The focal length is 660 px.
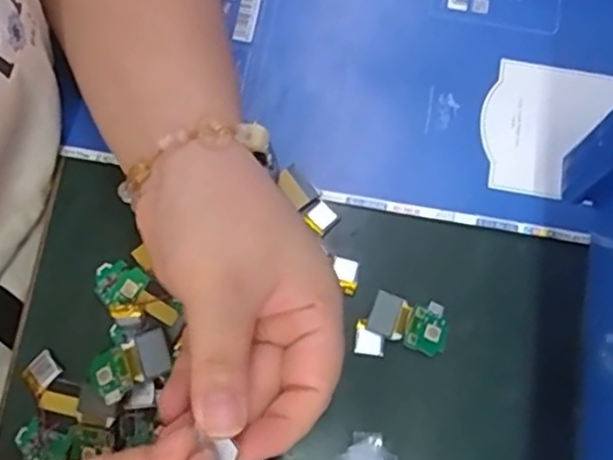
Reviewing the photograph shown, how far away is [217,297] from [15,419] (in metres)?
0.15

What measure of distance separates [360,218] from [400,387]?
3.44 inches

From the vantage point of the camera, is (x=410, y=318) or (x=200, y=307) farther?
(x=410, y=318)

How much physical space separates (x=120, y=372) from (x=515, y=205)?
0.702 ft

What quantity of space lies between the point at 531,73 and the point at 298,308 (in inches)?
8.11

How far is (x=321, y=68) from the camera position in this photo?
1.203 ft

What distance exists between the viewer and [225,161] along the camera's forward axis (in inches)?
10.24

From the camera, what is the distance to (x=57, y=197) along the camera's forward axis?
349 millimetres

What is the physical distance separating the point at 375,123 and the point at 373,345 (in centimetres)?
12.0

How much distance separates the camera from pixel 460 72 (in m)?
0.36

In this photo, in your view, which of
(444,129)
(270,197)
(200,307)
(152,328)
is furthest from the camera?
(444,129)

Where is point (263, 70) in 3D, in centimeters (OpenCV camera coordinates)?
(-2.4, -8.9, 36.5)

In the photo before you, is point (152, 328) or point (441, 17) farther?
point (441, 17)

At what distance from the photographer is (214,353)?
22.9 centimetres

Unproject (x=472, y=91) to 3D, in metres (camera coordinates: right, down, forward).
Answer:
(0.091, -0.076, 0.360)

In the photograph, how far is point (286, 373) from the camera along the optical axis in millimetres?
254

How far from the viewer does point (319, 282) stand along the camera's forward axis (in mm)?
257

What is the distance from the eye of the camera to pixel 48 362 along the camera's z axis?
315mm

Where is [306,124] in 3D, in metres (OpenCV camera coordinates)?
(0.000, -0.058, 0.357)

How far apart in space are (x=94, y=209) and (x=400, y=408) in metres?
0.18

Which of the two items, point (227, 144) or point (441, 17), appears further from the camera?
point (441, 17)

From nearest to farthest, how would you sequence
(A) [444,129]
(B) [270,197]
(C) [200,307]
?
(C) [200,307]
(B) [270,197]
(A) [444,129]

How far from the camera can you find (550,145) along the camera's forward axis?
0.35m
